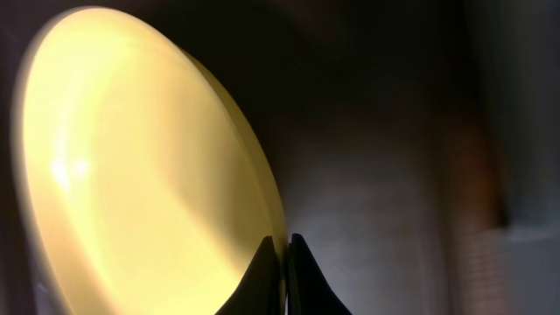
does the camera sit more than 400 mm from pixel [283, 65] Nope.
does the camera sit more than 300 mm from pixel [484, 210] Nope.
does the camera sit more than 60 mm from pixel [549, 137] Yep.
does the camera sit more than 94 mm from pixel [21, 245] Yep.
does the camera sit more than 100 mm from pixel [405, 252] Yep.
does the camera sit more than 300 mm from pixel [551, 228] Nope.
